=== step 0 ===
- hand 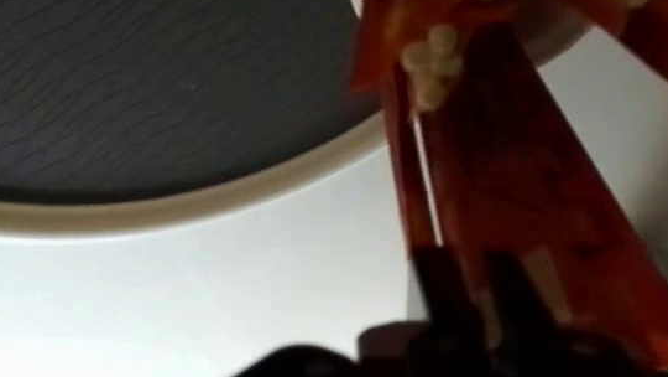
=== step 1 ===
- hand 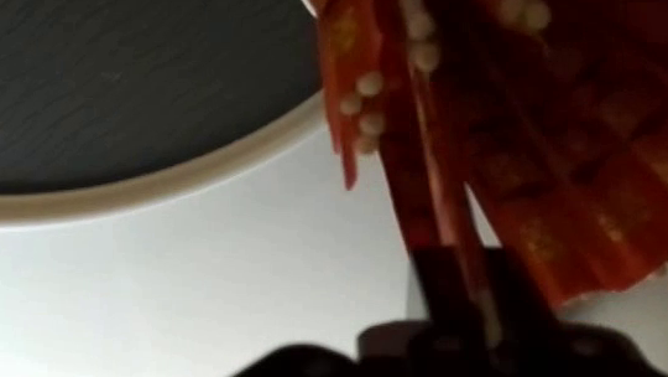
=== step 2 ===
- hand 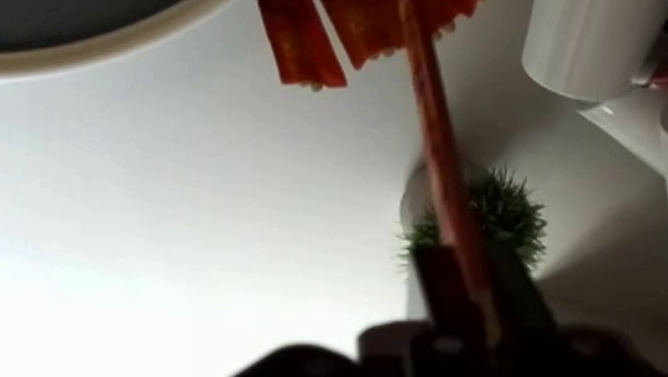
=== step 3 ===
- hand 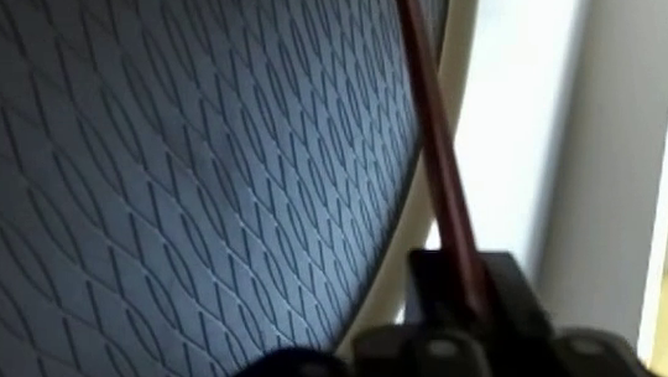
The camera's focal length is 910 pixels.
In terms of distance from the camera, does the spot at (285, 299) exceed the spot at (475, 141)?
no

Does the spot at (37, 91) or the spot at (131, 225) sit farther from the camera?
spot at (131, 225)

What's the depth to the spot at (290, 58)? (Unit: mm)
283

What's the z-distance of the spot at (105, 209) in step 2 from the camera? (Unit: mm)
659

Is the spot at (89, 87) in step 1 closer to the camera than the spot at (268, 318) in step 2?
yes

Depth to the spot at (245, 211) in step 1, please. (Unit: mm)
502

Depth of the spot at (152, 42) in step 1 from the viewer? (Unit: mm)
409

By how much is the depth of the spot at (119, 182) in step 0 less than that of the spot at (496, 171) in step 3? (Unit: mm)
252

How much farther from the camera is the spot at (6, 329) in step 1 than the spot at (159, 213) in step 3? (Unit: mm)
277

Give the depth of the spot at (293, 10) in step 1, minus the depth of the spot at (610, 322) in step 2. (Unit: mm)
-655

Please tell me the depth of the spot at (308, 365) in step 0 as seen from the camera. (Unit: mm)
119

